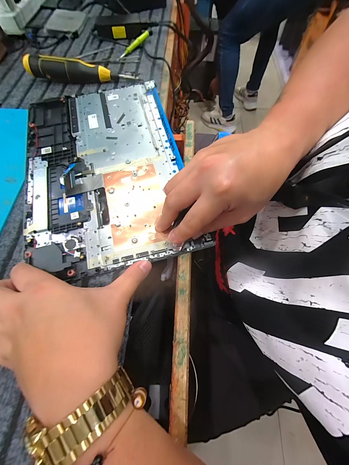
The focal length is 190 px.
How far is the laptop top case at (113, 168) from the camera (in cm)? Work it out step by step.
Endpoints: (102, 91), (102, 273)
True span ≈ 28.9 cm
Apparent span = 273 - 91 = 182 px
Distance from the camera = focal length * true span / apparent span = 190 * 28.9 / 182 = 30.2 cm
